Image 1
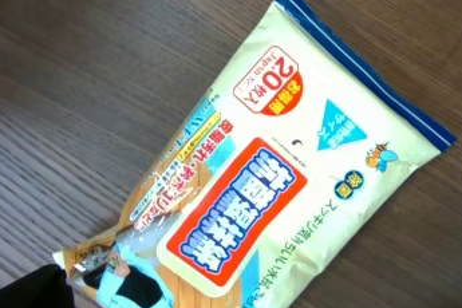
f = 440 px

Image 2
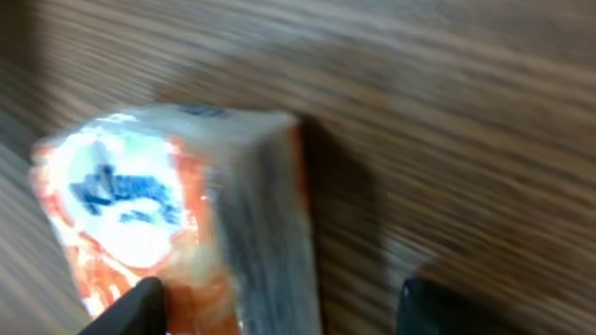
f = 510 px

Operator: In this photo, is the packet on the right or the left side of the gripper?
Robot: left
